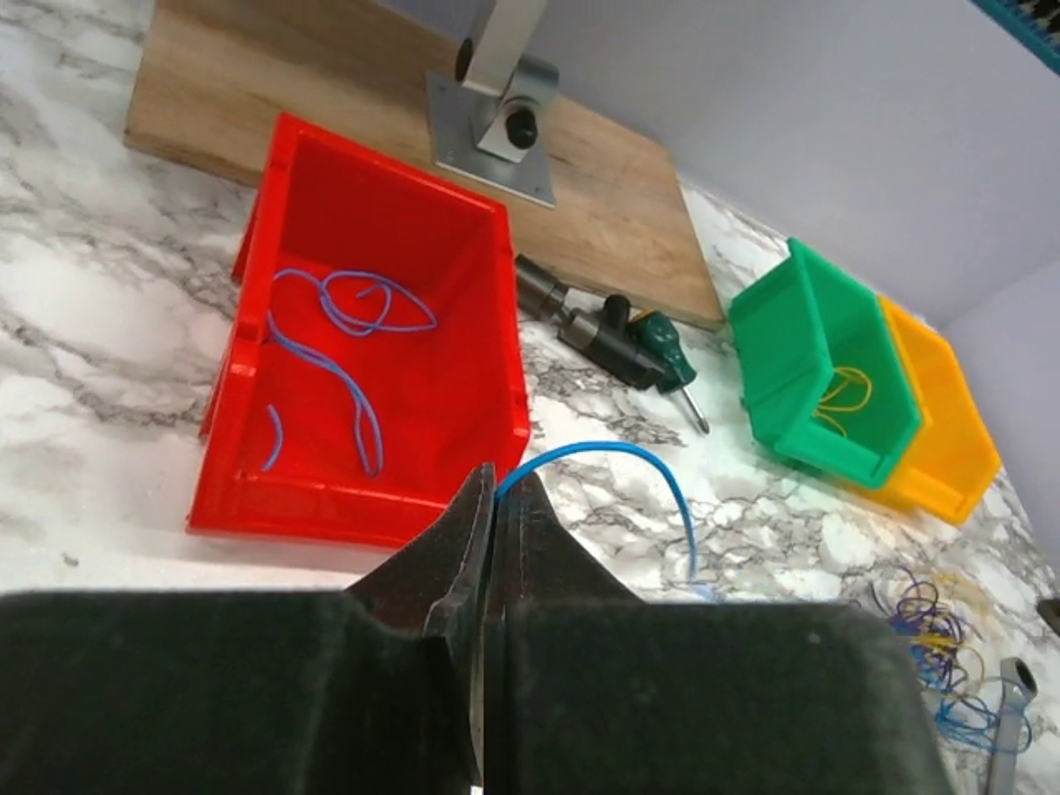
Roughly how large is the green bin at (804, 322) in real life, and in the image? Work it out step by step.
Real span ≈ 17.9 cm
Opposite edges: (730, 308), (914, 435)
Span in pixels = √((914 − 730)² + (435 − 308)²) = 224 px
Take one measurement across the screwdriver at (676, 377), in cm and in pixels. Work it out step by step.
Real span ≈ 9.8 cm
Opposite edges: (643, 313), (705, 433)
Span in pixels = √((705 − 643)² + (433 − 313)²) = 135 px
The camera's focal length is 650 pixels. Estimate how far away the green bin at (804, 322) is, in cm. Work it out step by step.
Distance = focal length × real span / span in pixels = 650 × 17.9 / 224 = 51.9 cm
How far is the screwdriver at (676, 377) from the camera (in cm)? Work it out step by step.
Distance = focal length × real span / span in pixels = 650 × 9.8 / 135 = 47.2 cm
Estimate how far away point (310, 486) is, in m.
0.247
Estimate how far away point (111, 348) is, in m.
0.275
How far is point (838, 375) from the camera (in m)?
0.566
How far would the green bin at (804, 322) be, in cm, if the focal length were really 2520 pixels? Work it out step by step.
Distance = focal length × real span / span in pixels = 2520 × 17.9 / 224 = 201.4 cm
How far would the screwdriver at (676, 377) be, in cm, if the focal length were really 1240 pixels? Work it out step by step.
Distance = focal length × real span / span in pixels = 1240 × 9.8 / 135 = 90.0 cm
